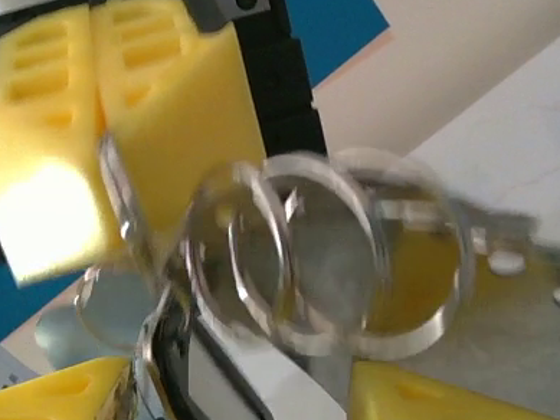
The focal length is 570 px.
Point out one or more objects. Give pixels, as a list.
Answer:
- key [228,410]

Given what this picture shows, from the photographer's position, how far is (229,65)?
9.3 cm

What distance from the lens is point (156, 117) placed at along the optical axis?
0.079m

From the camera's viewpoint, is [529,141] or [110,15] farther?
[529,141]

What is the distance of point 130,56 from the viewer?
3.82 inches

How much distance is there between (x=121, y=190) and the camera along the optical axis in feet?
0.236

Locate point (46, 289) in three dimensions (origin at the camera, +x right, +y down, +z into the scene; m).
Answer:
(-0.333, 0.114, 0.788)

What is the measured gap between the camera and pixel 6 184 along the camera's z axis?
0.273 feet

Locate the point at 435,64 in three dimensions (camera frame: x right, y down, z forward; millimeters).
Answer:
(209, -198, 772)

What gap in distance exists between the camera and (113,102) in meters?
0.082

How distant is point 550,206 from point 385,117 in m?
0.297

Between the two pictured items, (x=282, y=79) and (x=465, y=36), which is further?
(x=465, y=36)

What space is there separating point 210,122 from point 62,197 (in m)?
0.026

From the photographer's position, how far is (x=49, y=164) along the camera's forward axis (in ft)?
0.247

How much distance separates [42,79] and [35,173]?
0.024m

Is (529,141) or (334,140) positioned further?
(334,140)

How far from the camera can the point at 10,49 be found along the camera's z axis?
0.346 feet

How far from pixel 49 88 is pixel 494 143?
628 mm
